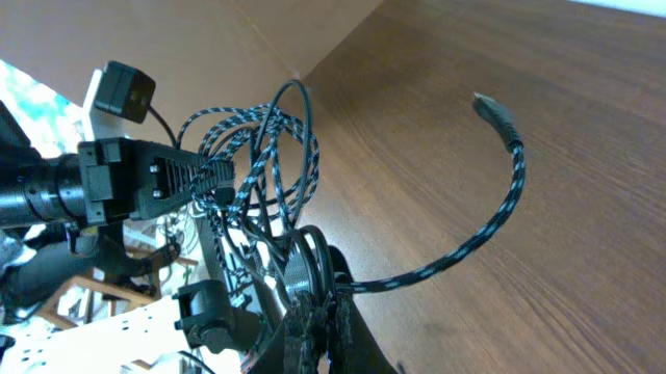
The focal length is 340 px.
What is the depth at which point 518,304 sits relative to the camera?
15.68 inches

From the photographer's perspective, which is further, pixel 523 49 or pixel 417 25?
pixel 417 25

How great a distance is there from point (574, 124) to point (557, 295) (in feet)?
0.79

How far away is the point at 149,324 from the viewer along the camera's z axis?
1.447 feet

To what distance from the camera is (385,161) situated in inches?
24.67

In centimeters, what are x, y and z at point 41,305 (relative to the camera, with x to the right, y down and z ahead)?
(-127.0, 52.8, 146.9)

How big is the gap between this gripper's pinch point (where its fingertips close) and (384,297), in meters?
0.43

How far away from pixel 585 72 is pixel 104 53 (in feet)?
2.92

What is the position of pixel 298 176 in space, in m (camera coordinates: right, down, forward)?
(-0.070, -0.022, 0.745)

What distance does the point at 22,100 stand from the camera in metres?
1.98

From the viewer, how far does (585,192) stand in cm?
41.8

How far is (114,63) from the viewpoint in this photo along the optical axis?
0.28 m

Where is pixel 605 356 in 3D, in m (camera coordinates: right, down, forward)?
(0.277, 0.172, 0.337)

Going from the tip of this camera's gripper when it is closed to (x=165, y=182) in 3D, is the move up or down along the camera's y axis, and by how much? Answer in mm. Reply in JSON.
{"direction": "up", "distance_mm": 38}

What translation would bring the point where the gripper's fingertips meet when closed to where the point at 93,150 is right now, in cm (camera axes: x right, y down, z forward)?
(-17.8, -6.2, 15.8)

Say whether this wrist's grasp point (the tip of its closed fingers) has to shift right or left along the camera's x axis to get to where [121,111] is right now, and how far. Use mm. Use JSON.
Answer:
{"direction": "left", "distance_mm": 171}

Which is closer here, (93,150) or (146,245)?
(93,150)

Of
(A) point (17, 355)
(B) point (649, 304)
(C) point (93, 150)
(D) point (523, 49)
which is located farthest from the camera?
(D) point (523, 49)

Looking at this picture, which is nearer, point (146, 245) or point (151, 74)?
point (151, 74)

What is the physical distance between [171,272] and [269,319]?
6.748ft

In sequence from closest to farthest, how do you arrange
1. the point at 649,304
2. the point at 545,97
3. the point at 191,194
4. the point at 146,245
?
1. the point at 191,194
2. the point at 649,304
3. the point at 545,97
4. the point at 146,245

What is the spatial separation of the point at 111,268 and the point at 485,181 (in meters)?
1.71

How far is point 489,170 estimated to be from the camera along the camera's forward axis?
503 mm

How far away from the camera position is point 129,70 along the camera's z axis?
281 mm

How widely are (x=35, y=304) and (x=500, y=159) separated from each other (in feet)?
6.16

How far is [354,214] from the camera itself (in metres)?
0.60

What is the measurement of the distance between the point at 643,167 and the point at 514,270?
192 millimetres
